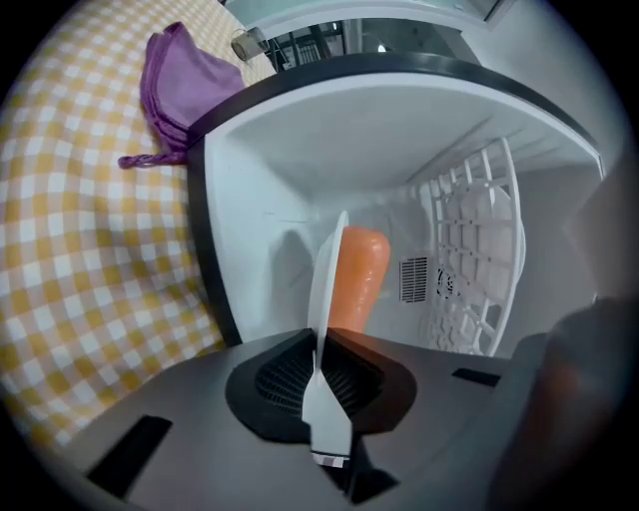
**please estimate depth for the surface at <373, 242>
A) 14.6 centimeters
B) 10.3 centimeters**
B

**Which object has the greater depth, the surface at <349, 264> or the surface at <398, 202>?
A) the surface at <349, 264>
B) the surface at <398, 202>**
B

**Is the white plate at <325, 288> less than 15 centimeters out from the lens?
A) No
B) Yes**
B

